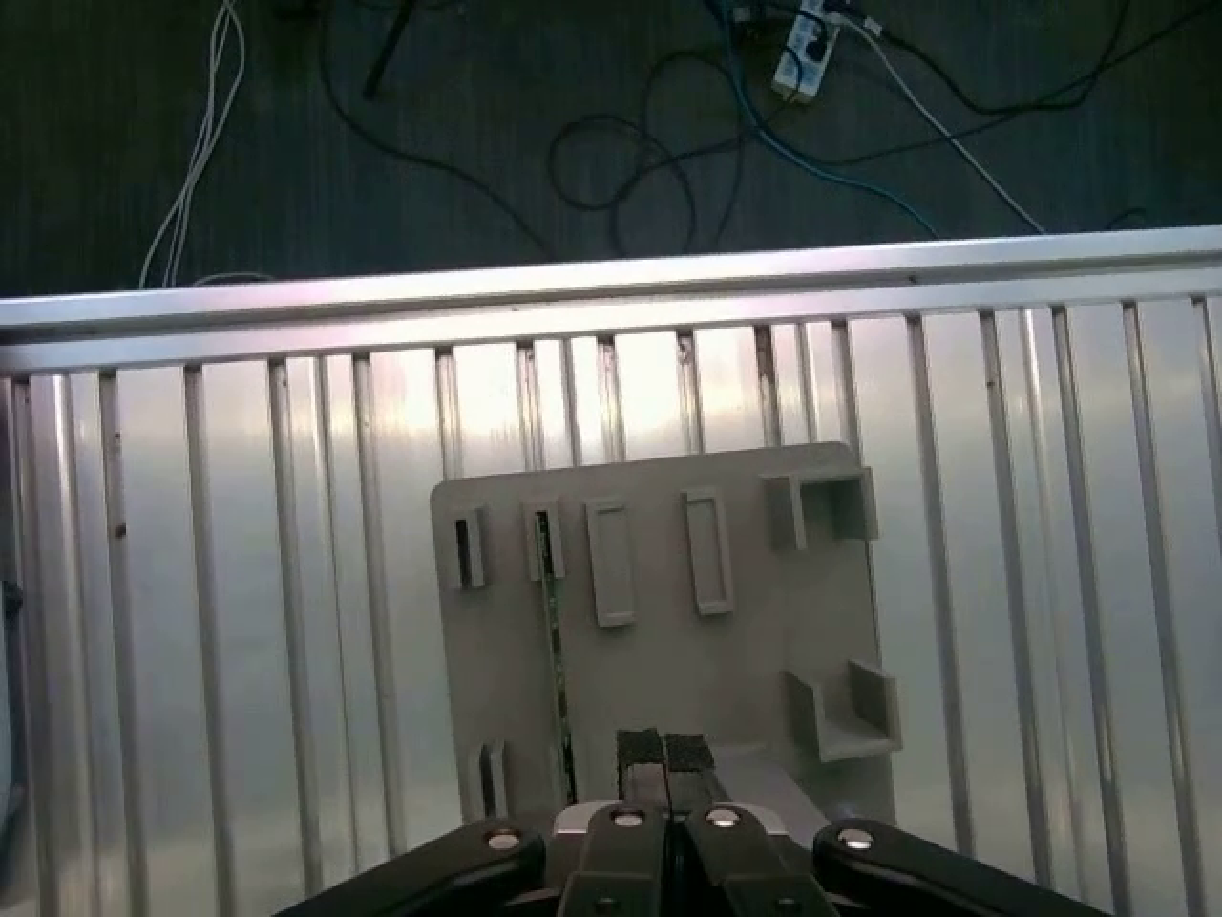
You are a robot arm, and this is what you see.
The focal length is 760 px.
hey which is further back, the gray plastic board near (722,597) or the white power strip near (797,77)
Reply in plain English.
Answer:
The white power strip, by depth.
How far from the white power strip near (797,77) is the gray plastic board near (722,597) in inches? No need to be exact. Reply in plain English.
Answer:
46 in
